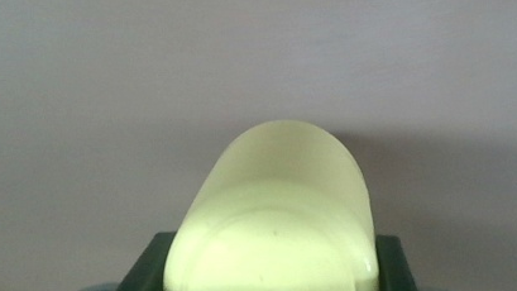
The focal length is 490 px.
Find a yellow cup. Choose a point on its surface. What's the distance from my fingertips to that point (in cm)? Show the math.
Where the fingertips would meet: pixel (280, 258), depth ~ 16.4 cm
Yellow cup: pixel (272, 271), depth ~ 12.1 cm
Forward = object depth - fingertip depth = 12.1 - 16.4 = -4.3 cm
Right of the fingertips ~ 0.1 cm
Down from the fingertips ~ -1.2 cm
Distance = sqrt(forward**2 + right**2 + down**2) = sqrt((-4.3)**2 + 0.1**2 + (-1.2)**2) = 4.5 cm
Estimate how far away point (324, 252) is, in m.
0.122
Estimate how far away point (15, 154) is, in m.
0.319
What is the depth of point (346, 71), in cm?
28.8
